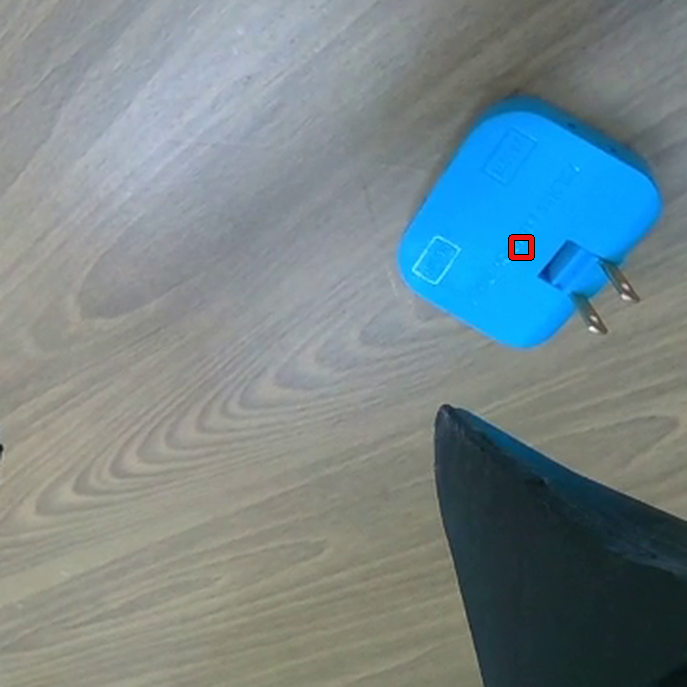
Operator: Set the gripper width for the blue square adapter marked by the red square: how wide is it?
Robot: Approx. 61 mm
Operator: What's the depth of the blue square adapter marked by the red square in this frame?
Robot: Approx. 214 mm
